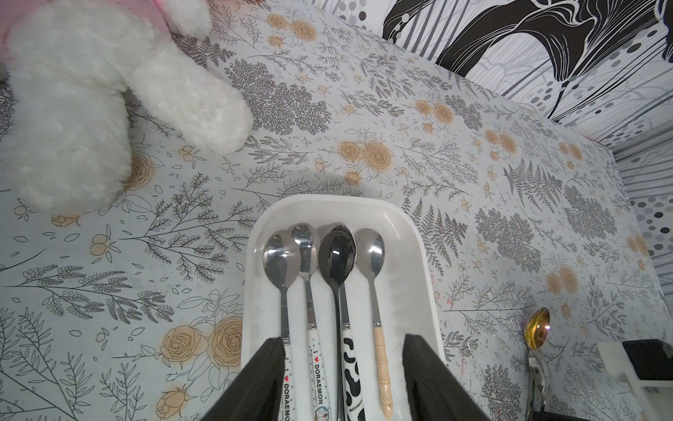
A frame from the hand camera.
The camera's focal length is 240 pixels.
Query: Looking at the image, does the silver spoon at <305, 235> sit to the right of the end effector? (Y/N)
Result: N
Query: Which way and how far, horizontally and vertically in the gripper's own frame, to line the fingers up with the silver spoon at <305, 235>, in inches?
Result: Left by 1.4 in / down by 1.5 in
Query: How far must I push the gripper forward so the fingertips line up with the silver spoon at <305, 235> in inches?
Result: Approx. 5.4 in
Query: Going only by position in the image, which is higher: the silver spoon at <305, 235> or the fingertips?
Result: The silver spoon at <305, 235>
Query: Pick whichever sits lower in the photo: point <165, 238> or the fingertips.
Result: The fingertips
